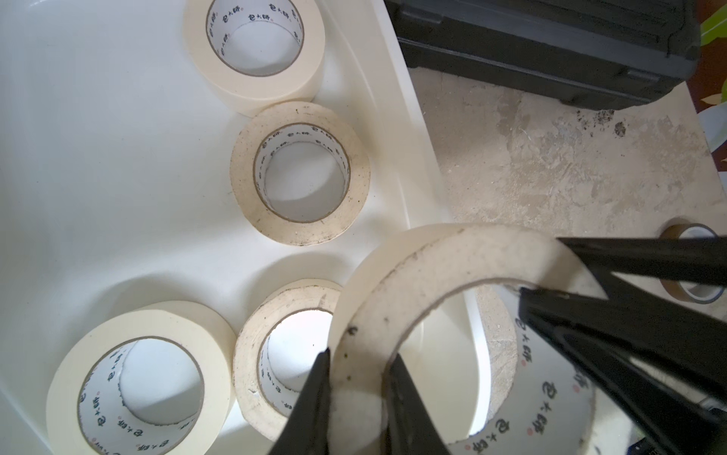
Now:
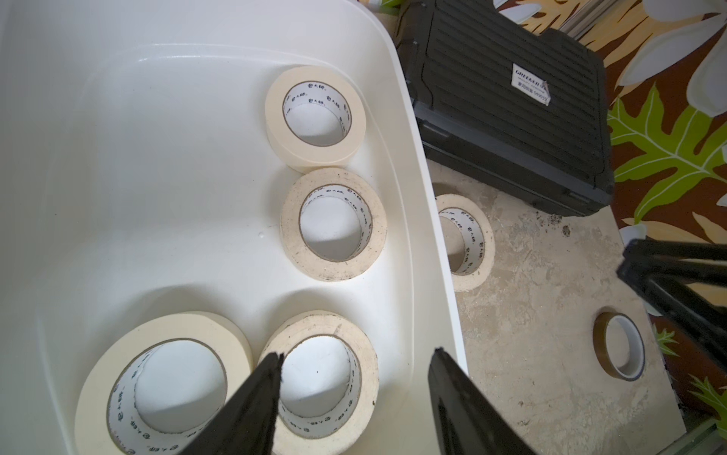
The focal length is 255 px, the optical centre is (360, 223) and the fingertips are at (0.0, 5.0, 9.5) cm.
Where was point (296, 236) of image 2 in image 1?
[253, 199]
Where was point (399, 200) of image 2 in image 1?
[380, 129]
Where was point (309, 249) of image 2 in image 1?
[273, 212]
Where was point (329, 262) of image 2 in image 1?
[300, 224]
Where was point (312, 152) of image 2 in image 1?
[259, 87]
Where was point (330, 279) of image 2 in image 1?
[305, 244]
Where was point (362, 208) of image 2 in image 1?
[336, 149]
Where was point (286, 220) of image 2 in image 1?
[237, 181]
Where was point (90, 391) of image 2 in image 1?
[56, 404]
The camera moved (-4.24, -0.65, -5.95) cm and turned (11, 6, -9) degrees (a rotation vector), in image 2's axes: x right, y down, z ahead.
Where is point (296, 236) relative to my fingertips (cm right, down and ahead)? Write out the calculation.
Same point in image 1: (253, 199)
Lens distortion: small
Without the rotation = (253, 199) rotated by (-11, -6, 9) degrees = (222, 229)
Shift in x = 222 - 296 = -74 px
Pixels from centre = 222 - 360 = -138 px
Depth = (focal length × move right - pixels from centre × move ahead) / shift = (255 × (-4.24) - (-138) × (-5.95)) / (-74) = (-1081.2 - 821.1) / (-74) = -1902.3 / (-74) = 25.7 cm
Right of the camera = (x - centre x) × depth / focal length = (296 - 360) × 25.7 / 255 = -6.5 cm
Down from the camera = (y - centre y) × depth / focal length = (236 - 223) × 25.7 / 255 = 1.3 cm
From the fingertips = (right, down, depth) - fingertips = (-6.5, 1.3, 25.7) - (0.0, 5.0, 9.5) = (-6.5, -3.7, 16.2) cm
Between the fingers? no
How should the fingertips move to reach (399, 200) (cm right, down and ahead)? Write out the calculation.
Same point in image 1: (380, 129)
Lens distortion: small
Without the rotation = (380, 129) rotated by (-11, -6, 9) degrees = (363, 184)
Shift in x = 363 - 399 = -36 px
Pixels from centre = 363 - 360 = 3 px
Depth = (focal length × move right - pixels from centre × move ahead) / shift = (255 × (-4.24) - 3 × (-5.95)) / (-36) = (-1081.2 - (-17.85)) / (-36) = -1063.35 / (-36) = 29.5 cm
Right of the camera ≈ 4.5 cm
Down from the camera ≈ -2.5 cm
From the fingertips = (right, down, depth) - fingertips = (4.5, -2.5, 29.5) - (0.0, 5.0, 9.5) = (4.5, -7.5, 20.0) cm
Between the fingers? no
